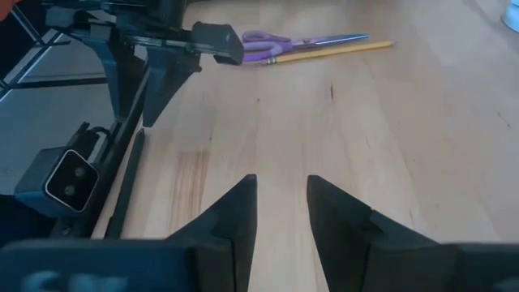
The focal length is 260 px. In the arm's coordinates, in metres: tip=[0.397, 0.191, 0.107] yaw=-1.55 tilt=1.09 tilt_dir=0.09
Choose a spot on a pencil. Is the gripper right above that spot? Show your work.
Pencil: pixel (344, 50)
Spot straight below the gripper: (291, 270)
Offset right in the picture ≈ 0.093 m
Offset up in the picture ≈ 0.274 m
Picture right, in the arm's axes = (cos(yaw), sin(yaw)) = (cos(-1.55), sin(-1.55)) = (0.021, -1.000)
Picture up, in the arm's axes = (-sin(yaw), cos(yaw)) = (1.000, 0.021)
Move = offset right × picture right + offset up × picture up = 0.093 × (0.021, -1.000) + 0.274 × (1.000, 0.021) = (0.276, -0.087) m
Target = tip + move = (0.397, 0.191) + (0.276, -0.087) = (0.673, 0.104) m
Length of the move = √(0.276² + (-0.087)²) = 0.289 m
Lined up (within 0.02 m)? 0.289 ≥ 0.02, so no
